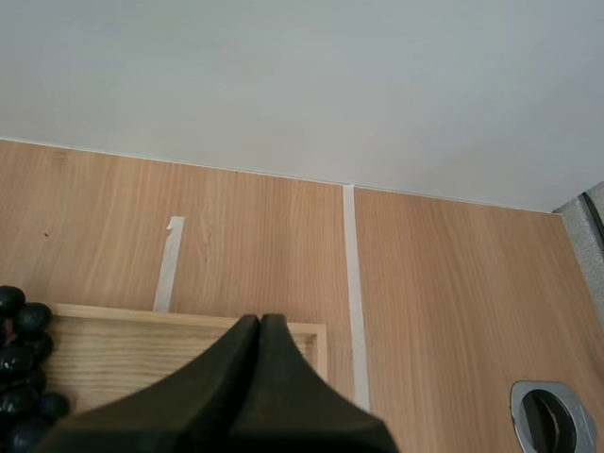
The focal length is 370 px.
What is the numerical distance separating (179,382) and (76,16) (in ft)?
0.838

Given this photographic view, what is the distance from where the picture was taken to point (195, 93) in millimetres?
282

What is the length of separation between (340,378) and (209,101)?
24.8 centimetres

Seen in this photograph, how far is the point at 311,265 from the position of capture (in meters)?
0.339

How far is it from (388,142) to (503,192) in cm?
16.3

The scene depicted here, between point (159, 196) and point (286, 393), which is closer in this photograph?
point (286, 393)

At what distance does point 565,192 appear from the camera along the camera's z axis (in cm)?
40.3

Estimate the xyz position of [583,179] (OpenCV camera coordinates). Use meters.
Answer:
(0.294, -0.053, 0.381)

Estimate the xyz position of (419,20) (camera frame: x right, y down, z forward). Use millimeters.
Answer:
(72, -131, 226)

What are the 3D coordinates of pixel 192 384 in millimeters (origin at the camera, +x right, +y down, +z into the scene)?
(-21, 29, 67)

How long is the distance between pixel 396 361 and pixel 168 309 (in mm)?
197

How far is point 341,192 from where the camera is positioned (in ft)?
1.260

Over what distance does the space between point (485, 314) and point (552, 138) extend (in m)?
0.174

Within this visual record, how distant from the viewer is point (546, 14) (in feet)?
0.731

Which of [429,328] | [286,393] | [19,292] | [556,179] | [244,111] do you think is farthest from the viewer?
[556,179]

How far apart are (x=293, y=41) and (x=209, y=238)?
177 millimetres

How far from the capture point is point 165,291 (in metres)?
0.300

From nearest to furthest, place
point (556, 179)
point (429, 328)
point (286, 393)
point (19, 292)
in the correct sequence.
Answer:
point (286, 393) → point (19, 292) → point (429, 328) → point (556, 179)

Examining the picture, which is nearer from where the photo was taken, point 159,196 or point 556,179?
point 159,196

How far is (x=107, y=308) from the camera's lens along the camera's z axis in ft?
0.858

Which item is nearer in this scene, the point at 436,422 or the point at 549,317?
the point at 436,422

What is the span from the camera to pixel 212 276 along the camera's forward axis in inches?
12.36

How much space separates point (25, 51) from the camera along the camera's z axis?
249 mm
